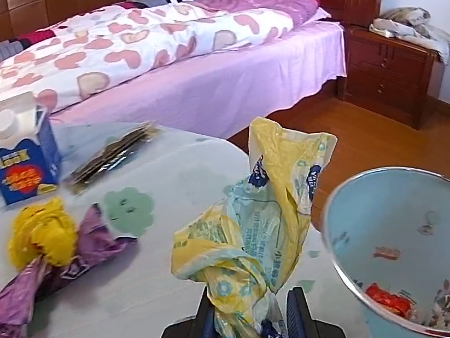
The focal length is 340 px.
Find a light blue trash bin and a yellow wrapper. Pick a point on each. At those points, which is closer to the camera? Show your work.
Light blue trash bin: at (411, 231), depth ≈ 40.7 cm
Yellow wrapper: at (244, 246), depth ≈ 10.8 cm
Compare the depths: 10.8 < 40.7
Closer: yellow wrapper
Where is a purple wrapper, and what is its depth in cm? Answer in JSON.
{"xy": [7, 315], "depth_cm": 18.1}
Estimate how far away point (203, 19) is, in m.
1.17
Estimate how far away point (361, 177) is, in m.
0.35
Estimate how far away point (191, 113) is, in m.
1.12
